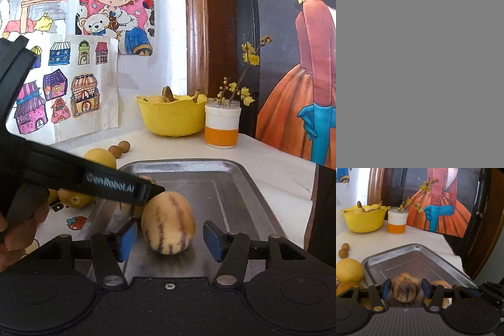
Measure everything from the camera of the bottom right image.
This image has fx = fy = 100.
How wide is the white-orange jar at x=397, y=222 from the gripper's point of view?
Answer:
Best guess: 7.4 centimeters.
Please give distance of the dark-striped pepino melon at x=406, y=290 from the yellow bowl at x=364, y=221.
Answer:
Roughly 28.6 centimeters in a straight line.
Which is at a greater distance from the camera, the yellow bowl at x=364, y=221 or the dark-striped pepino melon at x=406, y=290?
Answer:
The yellow bowl is further away.
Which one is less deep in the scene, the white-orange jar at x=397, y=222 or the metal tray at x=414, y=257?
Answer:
the metal tray
